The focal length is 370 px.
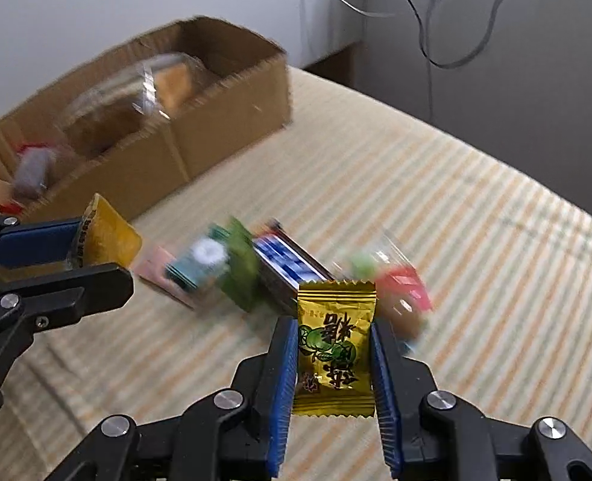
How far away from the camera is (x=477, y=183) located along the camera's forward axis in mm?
233

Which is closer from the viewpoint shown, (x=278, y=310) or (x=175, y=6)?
(x=278, y=310)

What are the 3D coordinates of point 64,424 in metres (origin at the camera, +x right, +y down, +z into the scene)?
(-0.131, 0.101, 0.159)

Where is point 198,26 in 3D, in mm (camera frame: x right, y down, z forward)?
(-101, -212, 319)

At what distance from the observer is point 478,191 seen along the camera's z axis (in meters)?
0.229

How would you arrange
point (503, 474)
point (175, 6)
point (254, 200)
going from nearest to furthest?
point (503, 474)
point (254, 200)
point (175, 6)

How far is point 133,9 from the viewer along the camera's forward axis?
33.6 centimetres

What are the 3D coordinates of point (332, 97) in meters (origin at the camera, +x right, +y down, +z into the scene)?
(0.030, -0.123, 0.304)

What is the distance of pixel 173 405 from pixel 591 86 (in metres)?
0.591

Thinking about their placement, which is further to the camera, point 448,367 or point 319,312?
point 448,367

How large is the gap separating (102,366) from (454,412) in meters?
0.183

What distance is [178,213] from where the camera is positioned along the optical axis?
24.2 centimetres

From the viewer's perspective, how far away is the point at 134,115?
219 mm

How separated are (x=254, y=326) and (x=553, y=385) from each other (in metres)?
0.163

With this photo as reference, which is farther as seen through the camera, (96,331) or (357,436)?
(96,331)

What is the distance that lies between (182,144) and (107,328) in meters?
0.122

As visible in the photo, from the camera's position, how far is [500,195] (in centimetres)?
22.5

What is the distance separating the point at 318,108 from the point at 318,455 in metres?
0.253

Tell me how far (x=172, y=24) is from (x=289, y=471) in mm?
380

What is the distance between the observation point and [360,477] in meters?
0.141

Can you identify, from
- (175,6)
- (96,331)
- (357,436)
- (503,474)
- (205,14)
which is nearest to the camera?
(503,474)

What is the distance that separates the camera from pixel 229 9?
425 mm

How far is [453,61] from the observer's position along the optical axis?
0.524m
